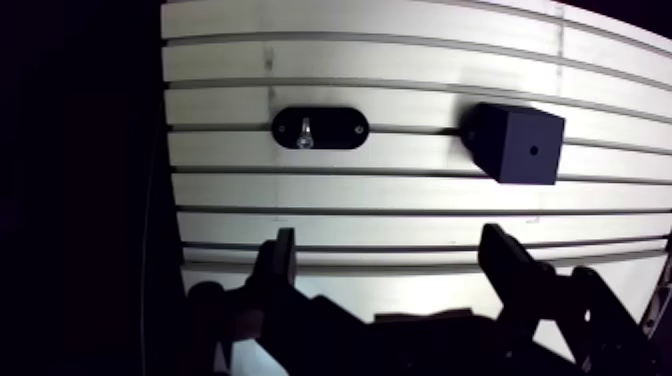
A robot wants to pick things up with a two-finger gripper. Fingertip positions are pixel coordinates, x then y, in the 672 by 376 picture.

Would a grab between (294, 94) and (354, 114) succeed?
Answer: No

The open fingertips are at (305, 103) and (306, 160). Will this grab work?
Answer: Yes

